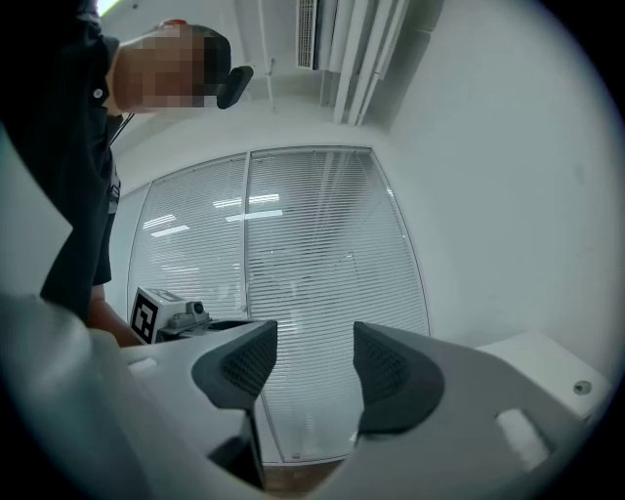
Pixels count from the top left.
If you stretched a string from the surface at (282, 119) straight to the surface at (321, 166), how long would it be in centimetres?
76.3
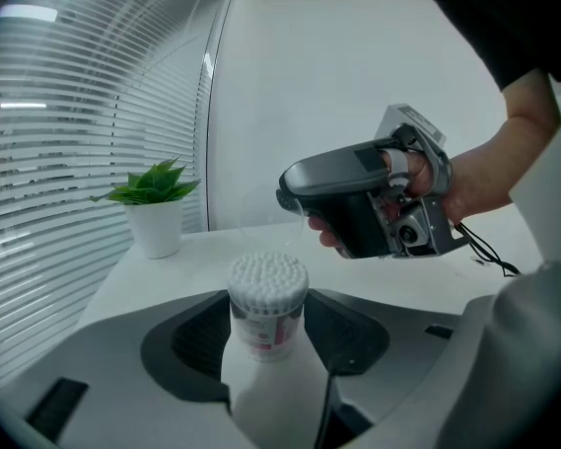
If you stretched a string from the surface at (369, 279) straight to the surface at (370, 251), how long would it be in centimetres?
10.9
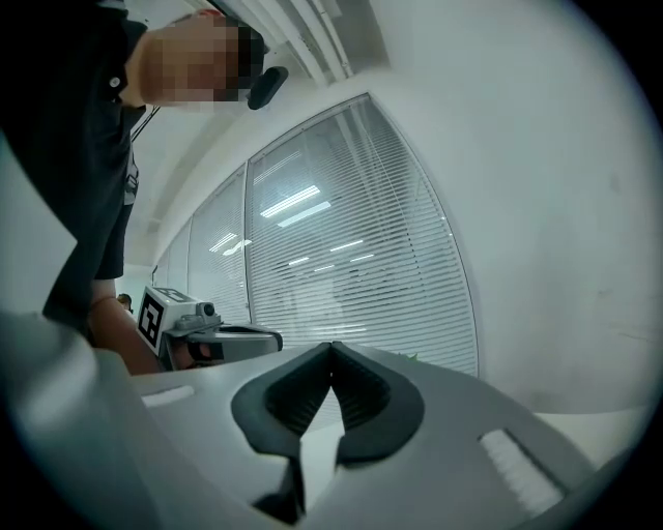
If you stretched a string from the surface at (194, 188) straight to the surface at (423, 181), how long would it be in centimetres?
224.9
